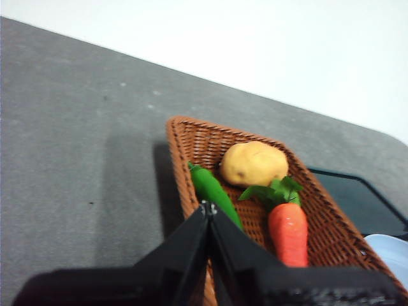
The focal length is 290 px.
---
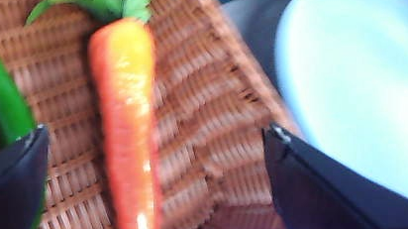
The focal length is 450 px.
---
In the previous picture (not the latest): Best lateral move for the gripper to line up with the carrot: right.
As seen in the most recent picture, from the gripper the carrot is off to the left.
